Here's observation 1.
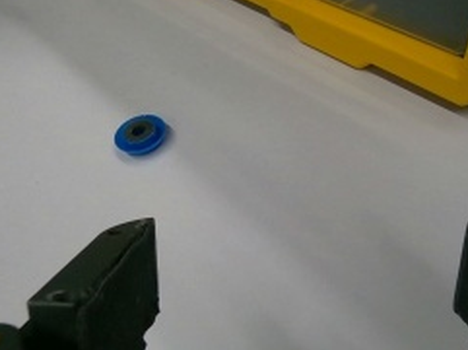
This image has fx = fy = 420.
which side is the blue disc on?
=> Left
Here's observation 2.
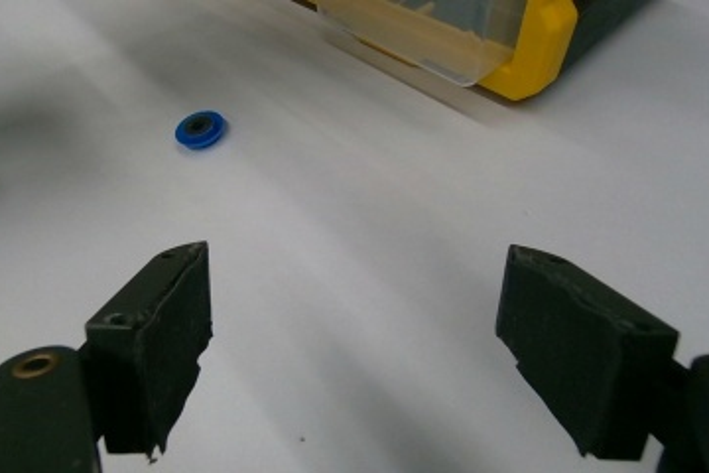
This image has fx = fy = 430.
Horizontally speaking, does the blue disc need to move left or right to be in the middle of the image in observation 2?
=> Right
